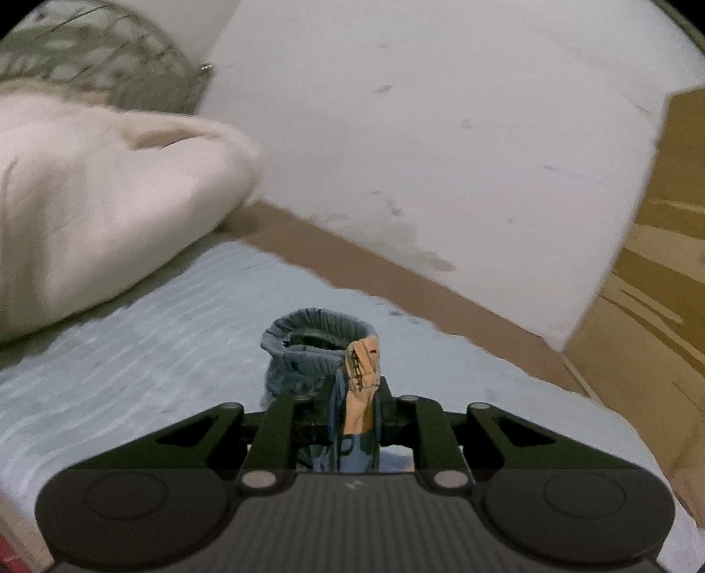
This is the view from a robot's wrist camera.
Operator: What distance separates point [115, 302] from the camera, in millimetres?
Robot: 326 millimetres.
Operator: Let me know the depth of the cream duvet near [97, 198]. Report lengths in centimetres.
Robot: 25.3 centimetres from the camera.
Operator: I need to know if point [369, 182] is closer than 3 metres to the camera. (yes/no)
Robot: Yes.
